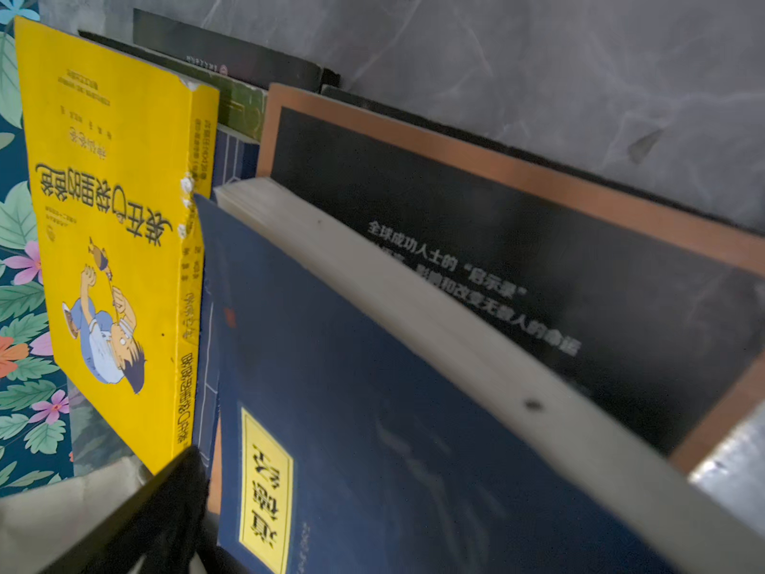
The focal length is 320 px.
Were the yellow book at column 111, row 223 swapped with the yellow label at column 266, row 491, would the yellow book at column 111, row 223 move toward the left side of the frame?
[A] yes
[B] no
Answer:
[B] no
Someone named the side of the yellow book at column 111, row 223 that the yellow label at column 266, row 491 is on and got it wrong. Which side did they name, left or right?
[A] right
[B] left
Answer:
[B] left
